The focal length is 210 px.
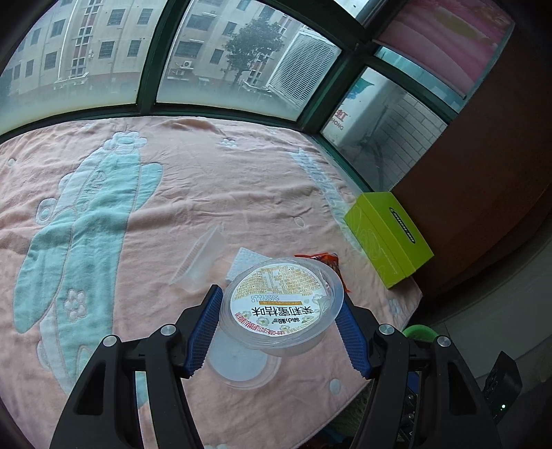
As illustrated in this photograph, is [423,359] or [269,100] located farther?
[269,100]

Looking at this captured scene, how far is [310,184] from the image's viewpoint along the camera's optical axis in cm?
51.9

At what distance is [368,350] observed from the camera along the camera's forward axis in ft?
0.209

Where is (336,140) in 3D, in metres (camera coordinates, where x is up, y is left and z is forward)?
(0.485, -0.313, 0.982)

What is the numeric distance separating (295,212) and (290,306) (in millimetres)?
337

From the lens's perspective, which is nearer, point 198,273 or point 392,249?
point 198,273

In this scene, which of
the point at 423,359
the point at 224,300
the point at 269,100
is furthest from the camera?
the point at 269,100

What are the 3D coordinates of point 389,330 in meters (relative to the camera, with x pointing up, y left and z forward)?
(-0.038, -0.045, 0.069)

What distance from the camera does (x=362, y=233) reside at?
46.0 cm

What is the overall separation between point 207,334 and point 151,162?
37.6 cm

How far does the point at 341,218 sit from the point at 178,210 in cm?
37.1

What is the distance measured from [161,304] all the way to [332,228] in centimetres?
36.3

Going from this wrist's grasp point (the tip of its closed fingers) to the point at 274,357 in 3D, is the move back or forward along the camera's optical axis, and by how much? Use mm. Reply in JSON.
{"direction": "forward", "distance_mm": 104}

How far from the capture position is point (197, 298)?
0.241 meters

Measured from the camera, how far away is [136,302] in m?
0.201

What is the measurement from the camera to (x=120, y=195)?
0.269 metres

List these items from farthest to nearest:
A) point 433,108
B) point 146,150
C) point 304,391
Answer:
point 433,108, point 146,150, point 304,391

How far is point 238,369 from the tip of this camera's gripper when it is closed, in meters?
0.149

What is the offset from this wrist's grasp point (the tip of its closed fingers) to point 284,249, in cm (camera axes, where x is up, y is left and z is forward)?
(1.1, -1.5, 22.5)

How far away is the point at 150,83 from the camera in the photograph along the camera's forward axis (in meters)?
0.368

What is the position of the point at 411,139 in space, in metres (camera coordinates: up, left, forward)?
(0.548, -0.773, 0.940)

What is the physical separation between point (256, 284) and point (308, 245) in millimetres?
281

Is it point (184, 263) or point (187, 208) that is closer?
point (184, 263)

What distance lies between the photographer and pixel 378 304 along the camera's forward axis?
0.372m

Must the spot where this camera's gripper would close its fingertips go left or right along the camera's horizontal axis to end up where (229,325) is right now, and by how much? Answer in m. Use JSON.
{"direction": "left", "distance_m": 0.023}

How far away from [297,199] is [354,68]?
617mm

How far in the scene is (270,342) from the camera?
8.7 cm
